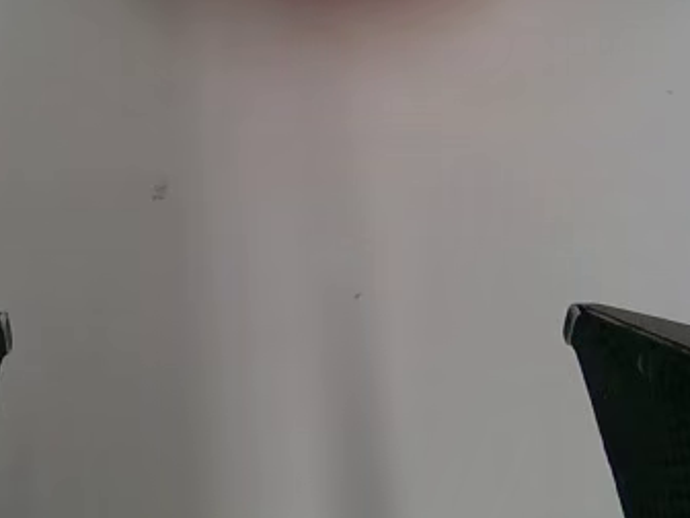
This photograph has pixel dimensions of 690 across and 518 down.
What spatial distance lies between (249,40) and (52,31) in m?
0.06

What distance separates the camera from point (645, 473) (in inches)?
3.48

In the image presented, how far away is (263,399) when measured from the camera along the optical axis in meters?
0.20

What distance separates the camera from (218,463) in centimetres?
19.3

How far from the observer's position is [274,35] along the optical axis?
0.23 m

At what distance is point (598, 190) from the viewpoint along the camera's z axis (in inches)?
8.74

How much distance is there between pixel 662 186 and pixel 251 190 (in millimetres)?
109

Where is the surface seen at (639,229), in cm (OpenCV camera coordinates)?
(7.6, -0.8, 22.0)

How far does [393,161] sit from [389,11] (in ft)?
0.15

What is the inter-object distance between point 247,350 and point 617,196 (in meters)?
0.10

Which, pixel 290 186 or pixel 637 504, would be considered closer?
pixel 637 504

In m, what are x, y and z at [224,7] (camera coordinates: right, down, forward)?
(-0.035, -0.073, 0.232)

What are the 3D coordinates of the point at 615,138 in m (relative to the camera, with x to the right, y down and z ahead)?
(0.072, -0.033, 0.228)

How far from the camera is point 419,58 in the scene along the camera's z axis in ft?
0.75

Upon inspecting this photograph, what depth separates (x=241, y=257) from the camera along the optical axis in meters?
0.21

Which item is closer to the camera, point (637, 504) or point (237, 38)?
point (637, 504)

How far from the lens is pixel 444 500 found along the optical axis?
19.5 cm

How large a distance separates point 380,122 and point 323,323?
5.8cm

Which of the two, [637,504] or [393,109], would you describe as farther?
[393,109]

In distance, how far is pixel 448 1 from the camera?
235 millimetres

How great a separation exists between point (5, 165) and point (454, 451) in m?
0.14
